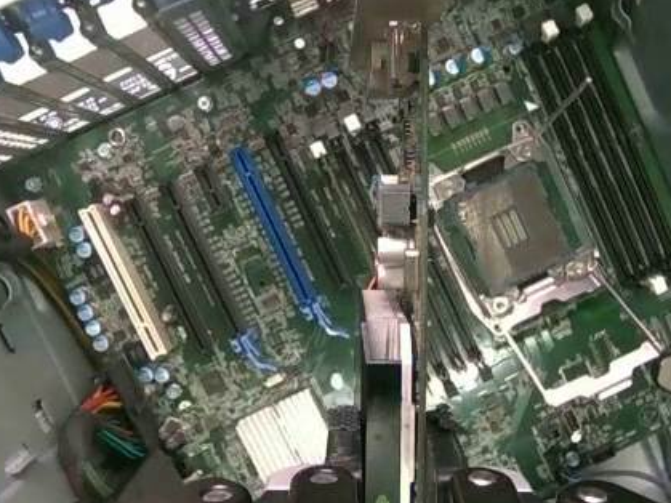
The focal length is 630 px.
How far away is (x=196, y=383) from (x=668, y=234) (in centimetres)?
27.1

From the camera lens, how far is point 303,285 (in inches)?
13.10

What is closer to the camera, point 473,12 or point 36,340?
point 36,340

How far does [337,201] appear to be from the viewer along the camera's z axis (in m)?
0.34

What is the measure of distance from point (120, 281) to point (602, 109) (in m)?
0.27

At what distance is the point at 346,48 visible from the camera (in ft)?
1.09

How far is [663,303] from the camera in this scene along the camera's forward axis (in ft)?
1.13

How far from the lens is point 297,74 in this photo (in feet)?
1.10

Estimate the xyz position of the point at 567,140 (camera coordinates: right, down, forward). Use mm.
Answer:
(126, -60, 335)

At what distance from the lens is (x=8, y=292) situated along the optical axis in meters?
0.30

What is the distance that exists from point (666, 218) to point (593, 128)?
0.07 metres

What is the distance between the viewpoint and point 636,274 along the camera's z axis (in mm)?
337

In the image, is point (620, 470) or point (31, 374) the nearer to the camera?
point (31, 374)

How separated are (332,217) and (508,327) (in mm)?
111

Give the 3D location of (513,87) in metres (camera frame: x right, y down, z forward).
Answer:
(0.096, -0.089, 0.335)

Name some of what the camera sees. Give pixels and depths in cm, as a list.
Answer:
- green motherboard (196,146): 33.8 cm

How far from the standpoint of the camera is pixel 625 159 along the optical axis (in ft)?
1.11

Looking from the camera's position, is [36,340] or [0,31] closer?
[0,31]
